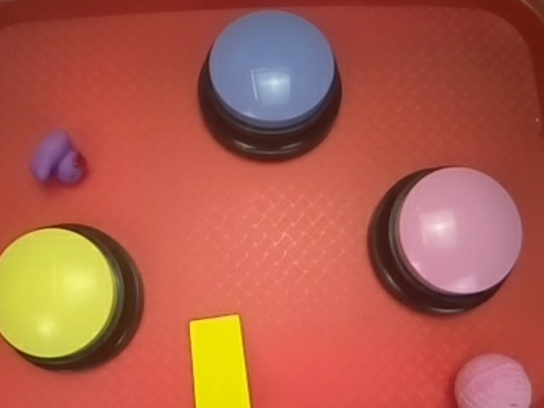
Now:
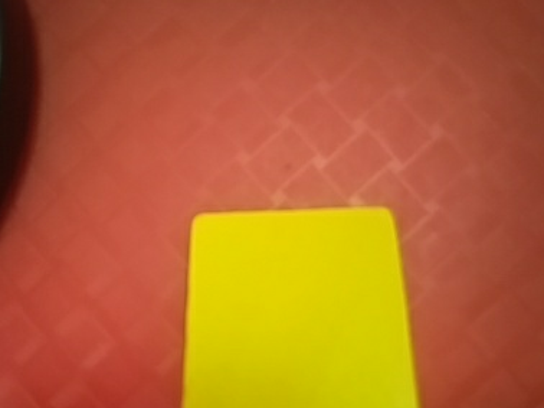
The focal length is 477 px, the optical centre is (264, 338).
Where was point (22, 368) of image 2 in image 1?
[147, 365]
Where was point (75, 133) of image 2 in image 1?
[155, 302]
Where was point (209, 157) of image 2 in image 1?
[191, 306]
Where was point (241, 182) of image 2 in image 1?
[200, 311]
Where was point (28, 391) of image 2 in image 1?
[149, 371]
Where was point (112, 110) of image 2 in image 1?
[164, 295]
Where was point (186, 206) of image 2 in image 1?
[187, 319]
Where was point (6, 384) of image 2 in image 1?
[143, 369]
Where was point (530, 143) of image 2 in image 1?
[273, 293]
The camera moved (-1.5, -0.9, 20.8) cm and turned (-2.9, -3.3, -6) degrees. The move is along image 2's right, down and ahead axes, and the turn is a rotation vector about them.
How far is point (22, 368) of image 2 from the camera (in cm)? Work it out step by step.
Same point in image 1: (147, 365)
Lens distortion: small
Corrected for the turn = (147, 365) rotated by (2.9, 3.3, 6) degrees = (175, 330)
Parallax in x = 175 - 22 = 153 px
Pixels from centre = 175 - 264 = -89 px
Depth = (focal length * move right - pixels from centre * move ahead) / parallax = (477 * (-1.5) - (-89) * 20.8) / 153 = (-715.5 - (-1851.2)) / 153 = 1135.7 / 153 = 7.4 cm
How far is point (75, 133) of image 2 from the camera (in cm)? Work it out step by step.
Same point in image 1: (155, 302)
Lens distortion: small
Corrected for the turn = (155, 302) rotated by (2.9, 3.3, 6) degrees = (189, 268)
Parallax in y = 268 - 133 = 135 px
Pixels from centre = 268 - 338 = -70 px
Depth = (focal length * move down - pixels from centre * move ahead) / parallax = (477 * (-0.9) - (-70) * 20.8) / 135 = (-429.3 - (-1456)) / 135 = 1026.7 / 135 = 7.6 cm
